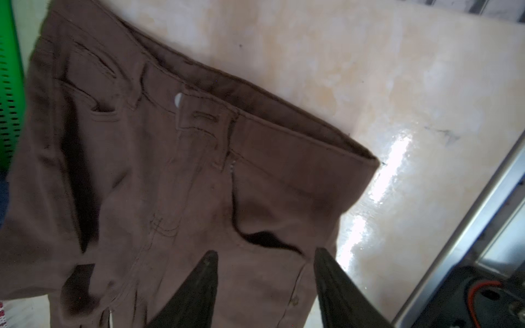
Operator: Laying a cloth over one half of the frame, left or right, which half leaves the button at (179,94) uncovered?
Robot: Right.
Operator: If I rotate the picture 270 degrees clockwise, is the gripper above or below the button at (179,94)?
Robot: Above.
